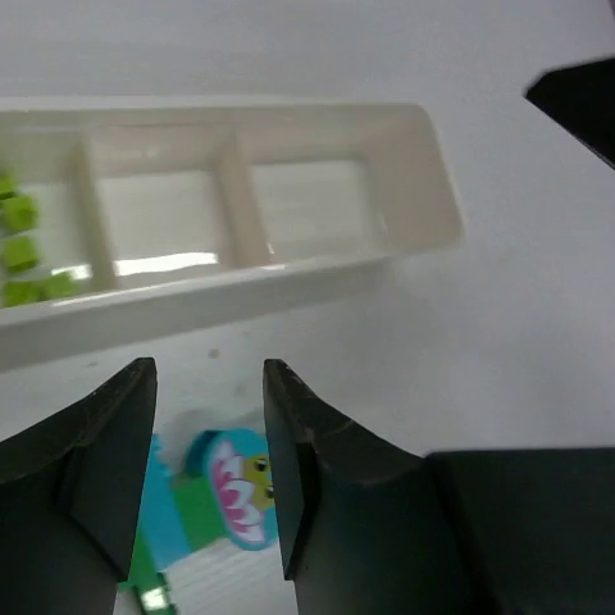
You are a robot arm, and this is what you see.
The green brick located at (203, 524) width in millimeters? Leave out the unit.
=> 19
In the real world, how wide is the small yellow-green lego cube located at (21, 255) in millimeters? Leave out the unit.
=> 17
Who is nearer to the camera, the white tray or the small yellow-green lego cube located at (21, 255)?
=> small yellow-green lego cube
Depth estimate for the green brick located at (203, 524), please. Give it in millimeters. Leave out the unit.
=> 245
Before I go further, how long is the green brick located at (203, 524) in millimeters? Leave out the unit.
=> 34
